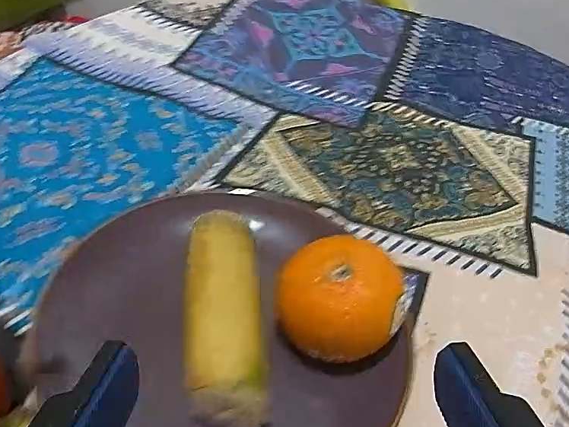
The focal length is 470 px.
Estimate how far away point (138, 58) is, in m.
0.453
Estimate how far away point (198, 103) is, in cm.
42.4
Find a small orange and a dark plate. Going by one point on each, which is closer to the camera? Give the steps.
Small orange: at (337, 290), depth ≈ 21.0 cm
Dark plate: at (117, 286), depth ≈ 25.2 cm
Depths: 21.0 < 25.2
Closer: small orange
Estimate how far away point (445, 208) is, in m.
0.347
